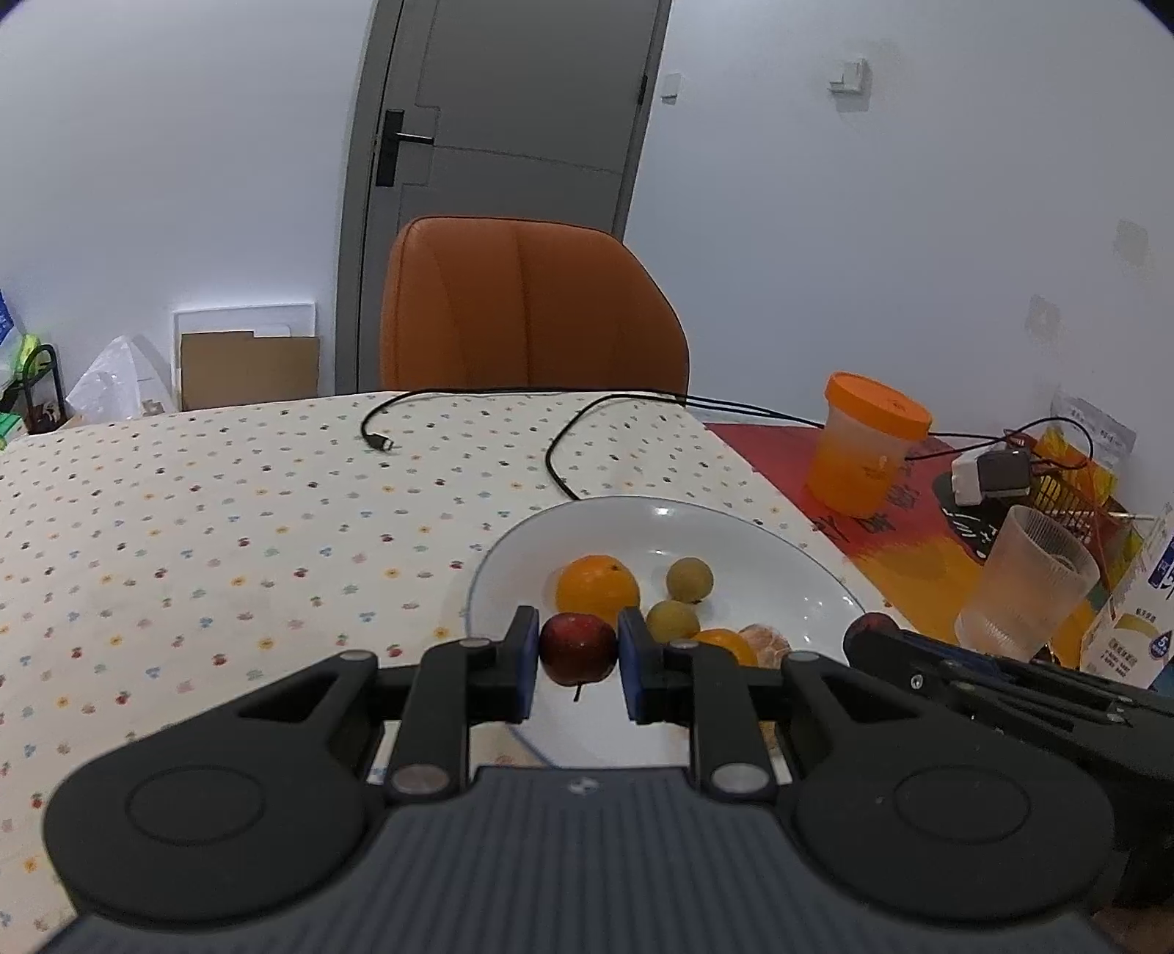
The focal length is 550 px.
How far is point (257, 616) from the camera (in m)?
0.23
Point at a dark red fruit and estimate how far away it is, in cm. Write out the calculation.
Pixel: (577, 643)
Edge pixels: (578, 613), (578, 685)
Apparent span = 685 − 613 = 72 px
Actual span ≈ 1.8 cm
Distance = focal length × actual span / apparent span = 550 × 1.8 / 72 = 13.8 cm
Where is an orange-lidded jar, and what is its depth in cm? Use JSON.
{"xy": [874, 425], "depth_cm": 39.0}
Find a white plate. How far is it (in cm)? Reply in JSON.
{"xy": [764, 581], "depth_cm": 30.1}
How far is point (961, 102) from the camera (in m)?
0.56
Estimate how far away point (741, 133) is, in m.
1.08
